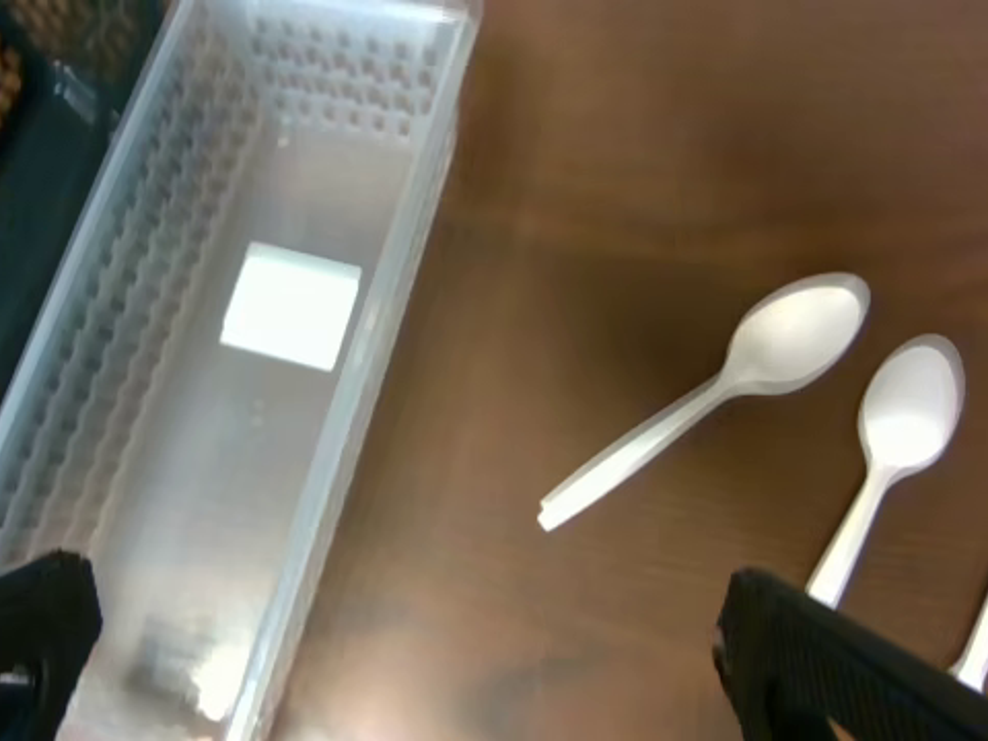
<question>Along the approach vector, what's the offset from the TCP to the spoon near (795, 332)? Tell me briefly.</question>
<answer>20.6 centimeters from the fingertips.</answer>
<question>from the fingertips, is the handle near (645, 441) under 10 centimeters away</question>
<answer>no</answer>
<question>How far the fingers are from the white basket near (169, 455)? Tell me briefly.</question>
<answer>Around 25.3 centimeters to the white basket.</answer>
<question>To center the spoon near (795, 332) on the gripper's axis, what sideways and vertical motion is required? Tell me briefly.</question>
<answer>Shift 17.4 centimeters right and 3.8 centimeters down.</answer>
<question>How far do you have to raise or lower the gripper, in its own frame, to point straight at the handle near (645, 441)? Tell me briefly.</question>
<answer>Move 8.4 centimeters down.</answer>
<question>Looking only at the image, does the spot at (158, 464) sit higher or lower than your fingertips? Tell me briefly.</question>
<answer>In the image, the spot at (158, 464) appears higher than the fingertips.</answer>
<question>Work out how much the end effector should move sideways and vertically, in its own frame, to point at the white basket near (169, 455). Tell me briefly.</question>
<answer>Move 11.4 centimeters left and 10.1 centimeters down.</answer>
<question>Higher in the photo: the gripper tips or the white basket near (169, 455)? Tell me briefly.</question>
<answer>In the photo, the white basket near (169, 455) appears higher than the gripper tips.</answer>
